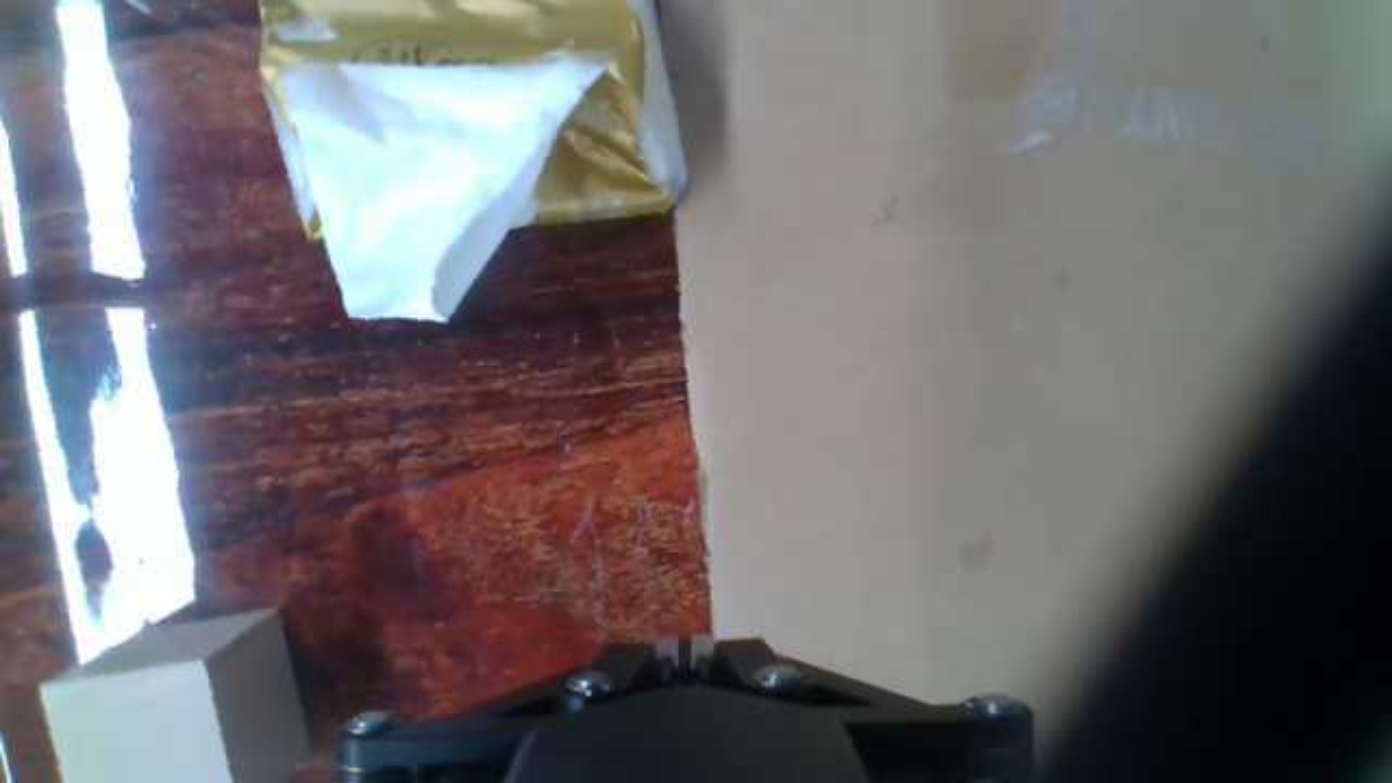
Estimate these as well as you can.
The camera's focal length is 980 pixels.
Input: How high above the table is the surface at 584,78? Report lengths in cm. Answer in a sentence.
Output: The surface at 584,78 is 5.6 centimetres above the table.
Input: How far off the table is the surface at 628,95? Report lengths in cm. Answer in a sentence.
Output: Relative to the table, the height of the surface at 628,95 is 4.8 centimetres.
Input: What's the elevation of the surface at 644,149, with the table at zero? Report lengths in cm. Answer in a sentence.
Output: The surface at 644,149 is 3.4 centimetres above the table.
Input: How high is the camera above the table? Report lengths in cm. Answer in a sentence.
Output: The camera is 38.4 centimetres above the table.
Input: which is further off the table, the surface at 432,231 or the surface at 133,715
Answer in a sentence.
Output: The one that's higher is the surface at 133,715.
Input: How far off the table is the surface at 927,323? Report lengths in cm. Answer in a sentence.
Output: Relative to the table, the height of the surface at 927,323 is 0.0 centimetres.
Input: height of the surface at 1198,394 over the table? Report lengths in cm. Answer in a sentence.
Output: Measured up from the table, the surface at 1198,394 is at 0.0 centimetres.
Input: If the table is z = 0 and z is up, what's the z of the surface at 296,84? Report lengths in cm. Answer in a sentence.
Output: Relative to the table, the height of the surface at 296,84 is 5.5 centimetres.
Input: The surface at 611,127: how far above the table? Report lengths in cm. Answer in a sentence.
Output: The surface at 611,127 is 3.4 centimetres above the table.
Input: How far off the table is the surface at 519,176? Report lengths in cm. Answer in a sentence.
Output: Relative to the table, the height of the surface at 519,176 is 5.0 centimetres.
